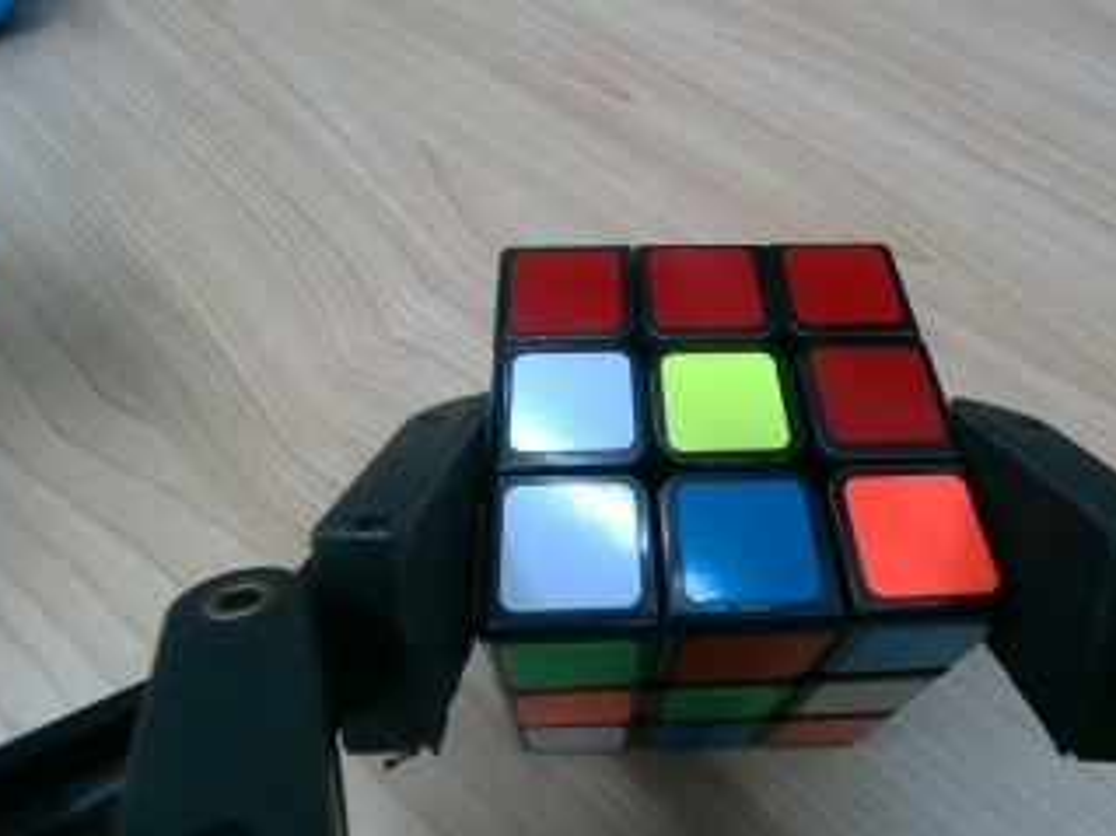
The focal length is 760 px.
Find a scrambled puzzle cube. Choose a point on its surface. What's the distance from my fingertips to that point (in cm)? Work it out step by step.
Where the fingertips would meet: pixel (702, 463), depth: about 11.2 cm
Scrambled puzzle cube: pixel (739, 578), depth: about 7.2 cm
Ahead = object depth - fingertip depth = 7.2 - 11.2 = -4.0 cm
Right of the fingertips: about 0.0 cm
Down from the fingertips: about 0.9 cm
Distance = sqrt(ahead^2 + right^2 + down^2) = sqrt((-4.0)^2 + 0.0^2 + 0.9^2) = 4.1 cm
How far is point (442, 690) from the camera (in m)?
0.073
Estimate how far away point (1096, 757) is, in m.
0.070
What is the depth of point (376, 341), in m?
0.166
